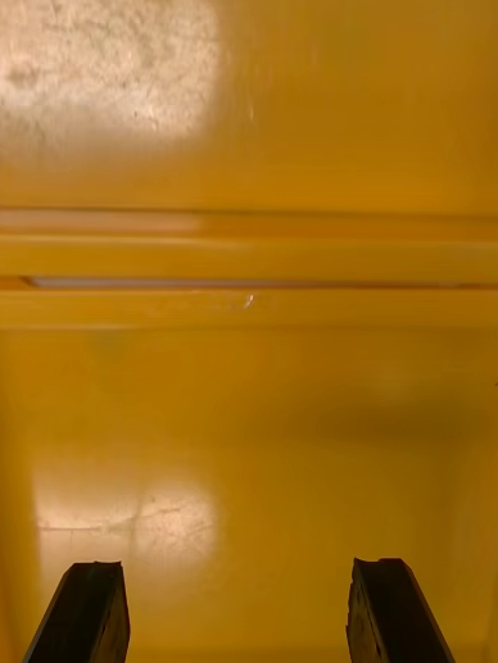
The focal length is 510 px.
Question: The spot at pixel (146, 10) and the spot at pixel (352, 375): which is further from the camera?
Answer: The spot at pixel (352, 375).

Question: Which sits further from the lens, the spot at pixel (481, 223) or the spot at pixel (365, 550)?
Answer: The spot at pixel (365, 550).

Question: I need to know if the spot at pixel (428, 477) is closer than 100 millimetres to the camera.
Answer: No.

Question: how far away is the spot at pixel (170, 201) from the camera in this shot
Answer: 230 millimetres.

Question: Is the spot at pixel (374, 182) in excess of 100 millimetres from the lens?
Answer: Yes.

